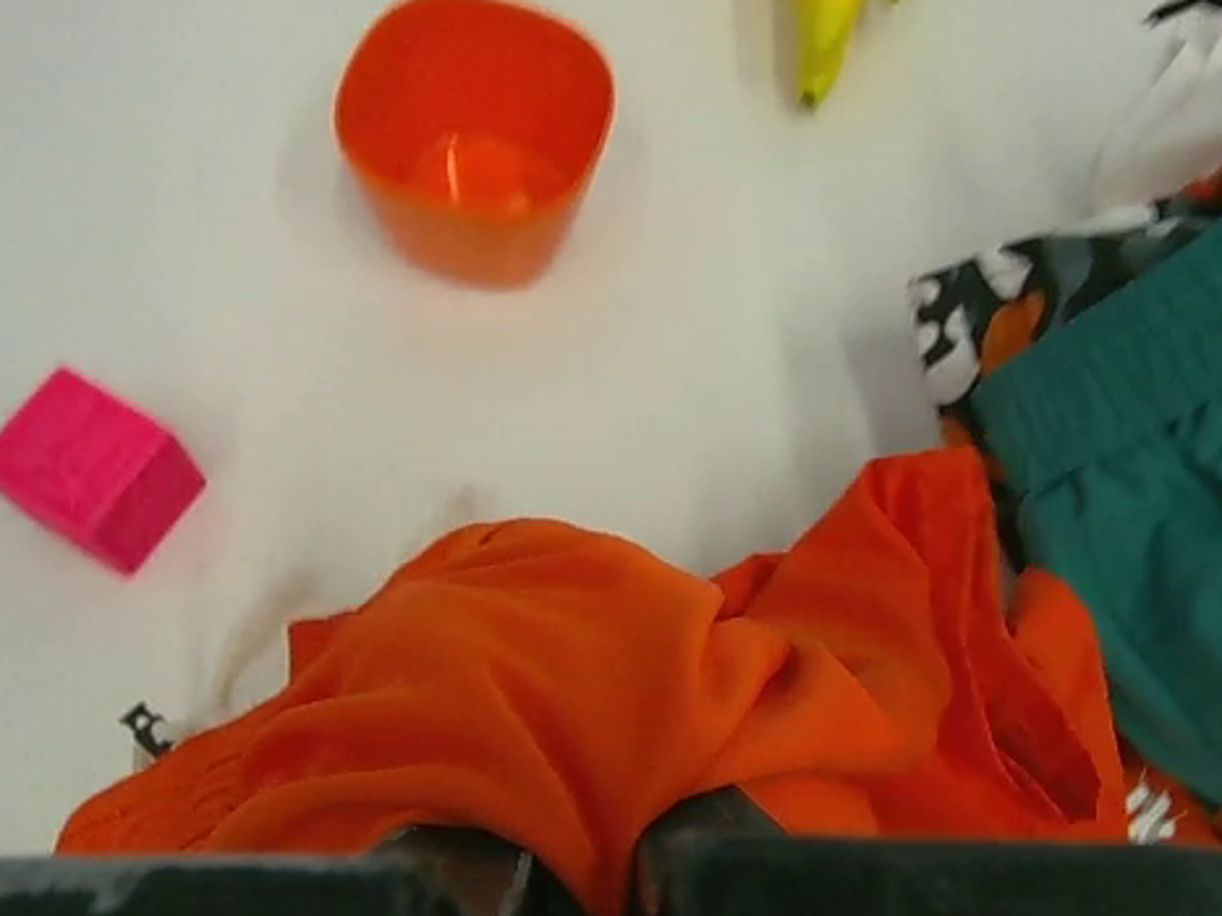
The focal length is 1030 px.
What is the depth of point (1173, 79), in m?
0.572
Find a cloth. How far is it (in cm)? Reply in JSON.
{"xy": [616, 694], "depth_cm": 11.2}
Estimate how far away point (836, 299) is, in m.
0.495
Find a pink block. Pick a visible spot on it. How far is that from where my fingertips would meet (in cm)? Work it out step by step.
Where the fingertips would meet: at (594, 694), depth ≈ 14.9 cm
Pink block: at (90, 467), depth ≈ 37.8 cm
Ahead = object depth - fingertip depth = 37.8 - 14.9 = 22.9 cm
Right of the fingertips ≈ -19.2 cm
Down from the fingertips ≈ -5.6 cm
Straight-line distance = √(ahead² + right² + down²) = √(22.9² + (-19.2)² + (-5.6)²) = 30.4 cm
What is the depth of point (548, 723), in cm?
11.0
